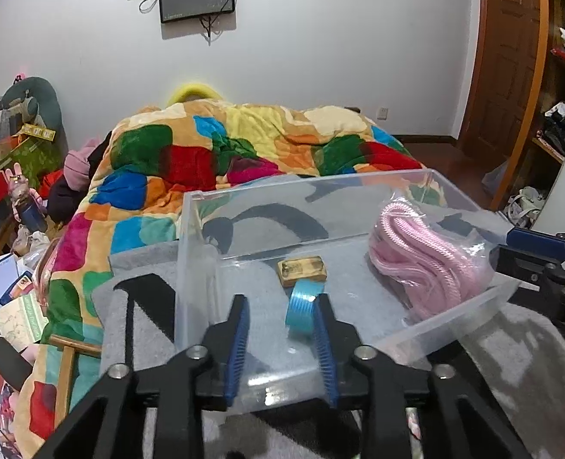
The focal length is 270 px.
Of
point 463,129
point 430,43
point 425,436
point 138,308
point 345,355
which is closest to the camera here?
point 425,436

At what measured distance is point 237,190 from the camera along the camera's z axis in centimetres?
21.2

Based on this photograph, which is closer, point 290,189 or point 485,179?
point 290,189

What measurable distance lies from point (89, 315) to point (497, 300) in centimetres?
49.7

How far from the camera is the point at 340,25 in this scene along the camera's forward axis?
125.3cm

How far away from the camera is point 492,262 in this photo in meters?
0.134

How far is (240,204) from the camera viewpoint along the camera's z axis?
0.220 meters

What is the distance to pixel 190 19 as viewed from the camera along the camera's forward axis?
1.042 metres

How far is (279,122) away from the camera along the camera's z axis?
0.737 metres

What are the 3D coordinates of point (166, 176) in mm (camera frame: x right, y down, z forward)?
(-267, -122, 559)

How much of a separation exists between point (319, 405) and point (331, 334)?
0.323ft

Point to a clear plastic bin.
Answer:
(196, 233)

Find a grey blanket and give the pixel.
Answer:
(511, 363)

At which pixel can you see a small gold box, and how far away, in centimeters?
(302,271), 22.3 centimeters

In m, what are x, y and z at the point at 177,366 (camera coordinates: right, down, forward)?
(-0.031, 0.040, 0.065)

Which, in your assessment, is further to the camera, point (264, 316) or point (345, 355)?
point (264, 316)

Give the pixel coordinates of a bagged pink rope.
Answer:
(425, 255)

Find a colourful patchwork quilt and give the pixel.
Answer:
[213, 160]

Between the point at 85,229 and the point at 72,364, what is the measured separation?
10.66 inches

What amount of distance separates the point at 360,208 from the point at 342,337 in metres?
0.185

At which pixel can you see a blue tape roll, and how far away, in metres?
[298, 309], 0.161 metres

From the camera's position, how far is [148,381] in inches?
2.45

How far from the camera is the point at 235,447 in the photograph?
0.122 metres
